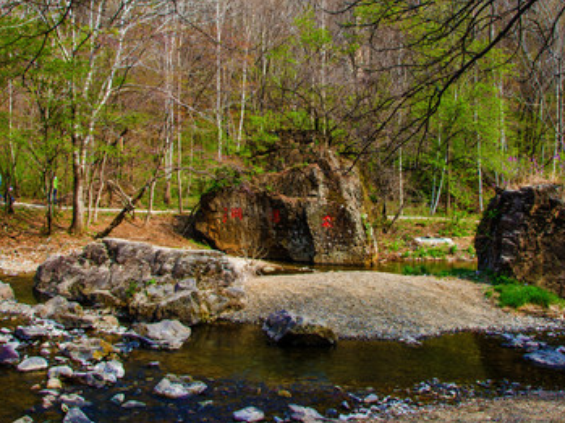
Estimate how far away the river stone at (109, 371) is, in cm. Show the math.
Endpoints: (94, 371), (125, 371)
Actual size ≈ 35.3 cm
Size in the image = 125 − 94 = 31 px
Focal length ≈ 530 px
Distance = focal length × actual size / size in the image = 530 × 35.3 / 31 = 603.5 cm
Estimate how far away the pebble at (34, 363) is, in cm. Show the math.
Endpoints: (16, 366), (48, 362)
Actual size ≈ 35.8 cm
Size in the image = √((48 − 16)² + (366 − 362)²) = 32 px
Distance = focal length × actual size / size in the image = 530 × 35.8 / 32 = 592.9 cm
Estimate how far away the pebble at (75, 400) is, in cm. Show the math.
Endpoints: (59, 396), (90, 403)
Actual size ≈ 30.9 cm
Size in the image = √((90 − 59)² + (403 − 396)²) = 32 px
Distance = focal length × actual size / size in the image = 530 × 30.9 / 32 = 511.8 cm
